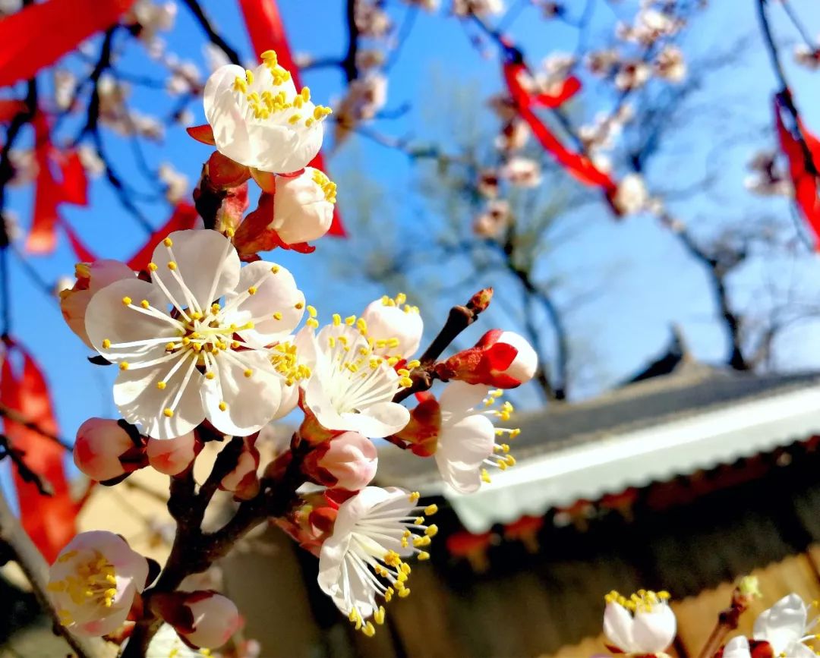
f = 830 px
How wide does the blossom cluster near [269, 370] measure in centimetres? 5.4 cm
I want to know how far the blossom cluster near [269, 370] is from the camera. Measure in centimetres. 10.3 cm
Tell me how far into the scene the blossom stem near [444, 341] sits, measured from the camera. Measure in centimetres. 11.4 cm
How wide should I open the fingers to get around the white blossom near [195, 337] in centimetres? 2.6 cm
